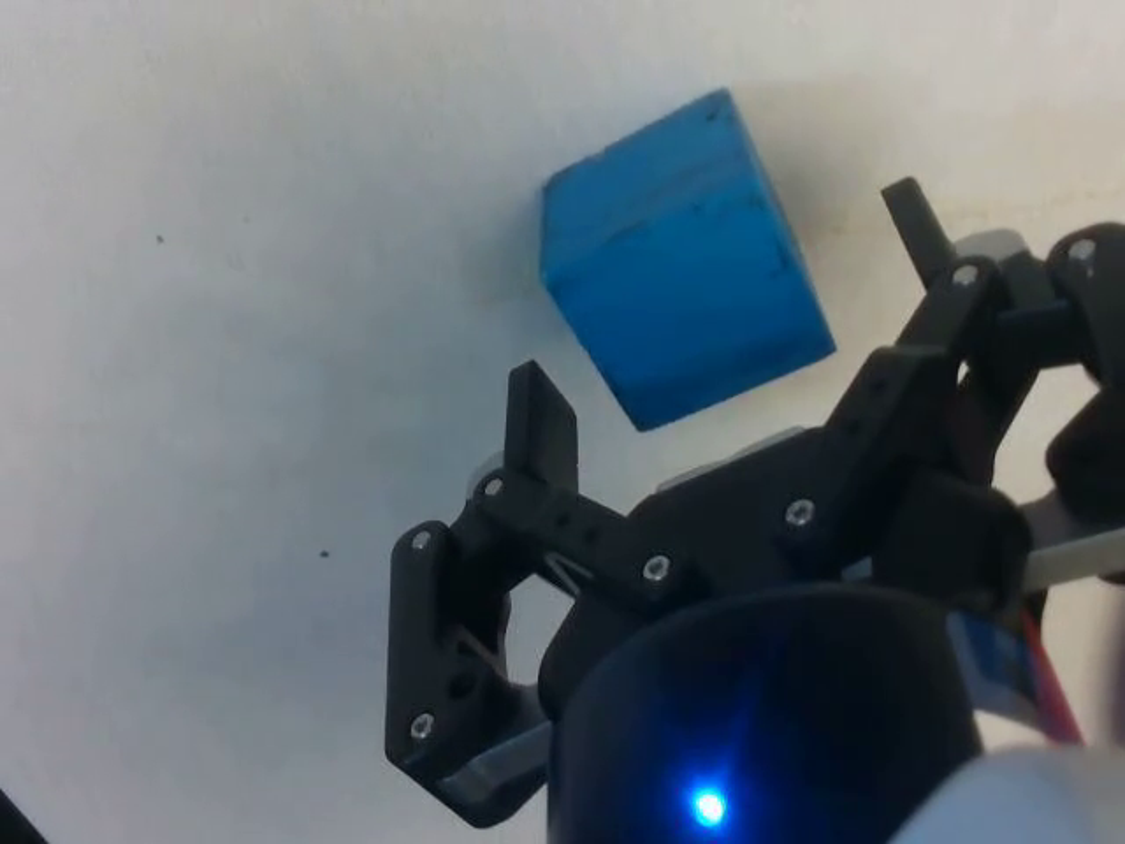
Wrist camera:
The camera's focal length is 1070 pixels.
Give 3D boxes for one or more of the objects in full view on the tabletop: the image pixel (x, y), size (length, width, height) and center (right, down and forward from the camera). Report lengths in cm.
- blue cube: [670, 252], [4.9, 4.8, 5.2], [2.8, -3.9, 25.0] cm

